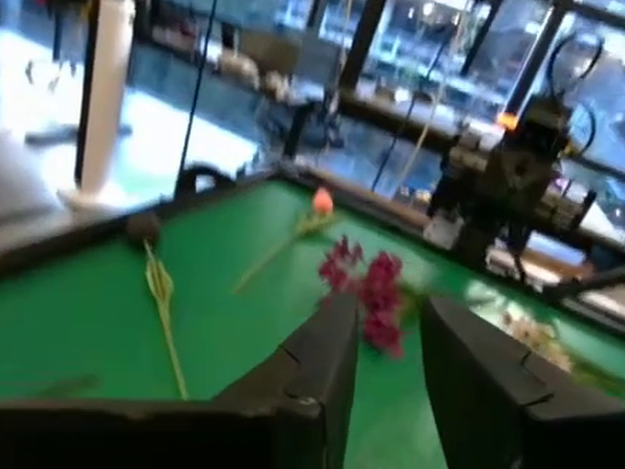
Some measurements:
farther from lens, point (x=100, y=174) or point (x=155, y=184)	point (x=155, y=184)
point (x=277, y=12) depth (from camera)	3.18 m
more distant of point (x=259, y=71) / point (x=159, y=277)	point (x=259, y=71)
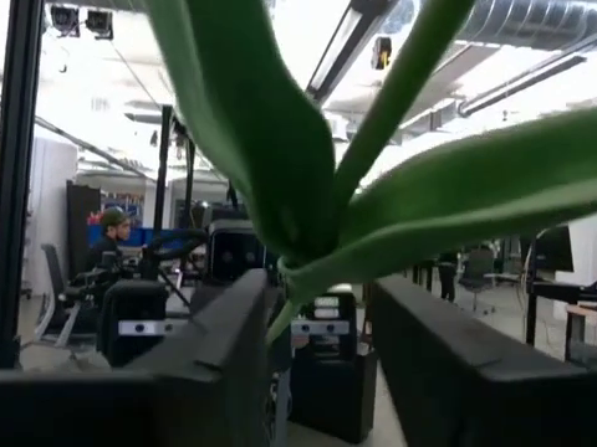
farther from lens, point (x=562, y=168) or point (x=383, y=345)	point (x=383, y=345)
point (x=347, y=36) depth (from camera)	2.16 m
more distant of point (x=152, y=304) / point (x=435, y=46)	point (x=152, y=304)
